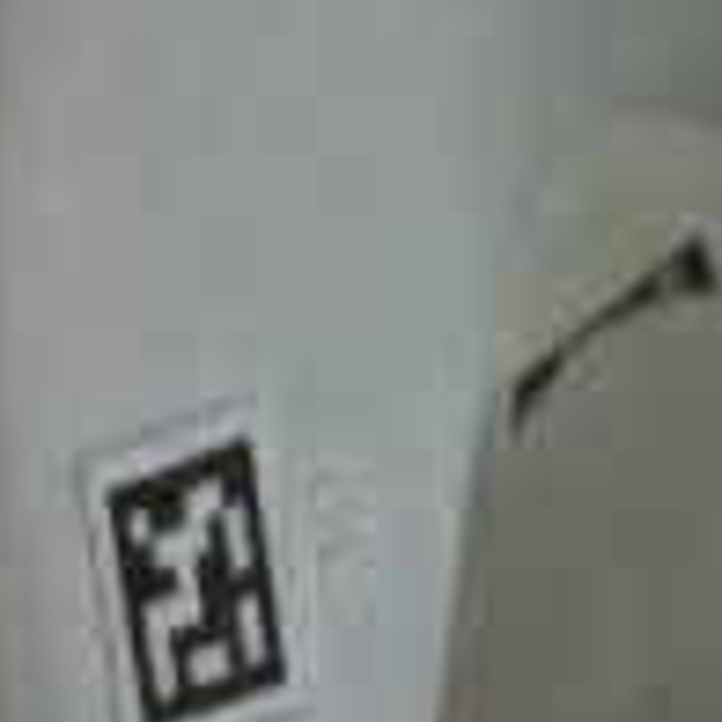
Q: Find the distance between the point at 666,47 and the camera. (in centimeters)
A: 14.5 cm
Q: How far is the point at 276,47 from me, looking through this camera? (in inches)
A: 6.1 in
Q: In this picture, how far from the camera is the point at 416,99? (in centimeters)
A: 15.2 cm
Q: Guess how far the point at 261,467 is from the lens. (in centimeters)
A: 16.3 cm
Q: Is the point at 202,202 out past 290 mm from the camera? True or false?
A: false
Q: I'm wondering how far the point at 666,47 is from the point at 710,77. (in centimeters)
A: 0.6 cm
